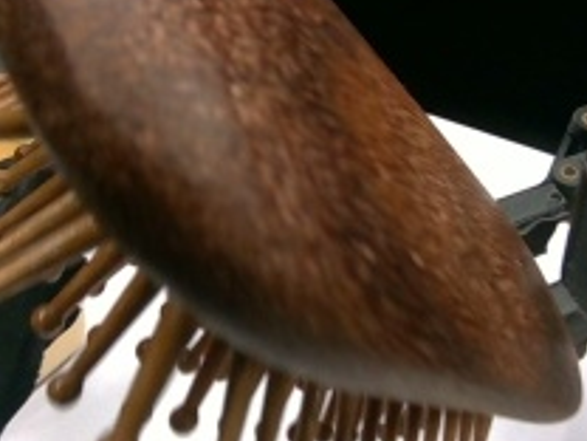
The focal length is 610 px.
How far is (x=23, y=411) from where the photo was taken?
27.2 centimetres

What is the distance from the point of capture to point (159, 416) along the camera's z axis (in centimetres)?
27.8

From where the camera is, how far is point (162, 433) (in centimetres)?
27.2

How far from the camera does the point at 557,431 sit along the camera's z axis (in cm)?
29.7

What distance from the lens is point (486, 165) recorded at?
1.534 ft

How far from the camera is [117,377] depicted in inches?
11.47

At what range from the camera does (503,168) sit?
1.534 ft

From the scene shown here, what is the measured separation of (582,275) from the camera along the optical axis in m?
0.100

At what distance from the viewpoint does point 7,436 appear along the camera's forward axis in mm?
262
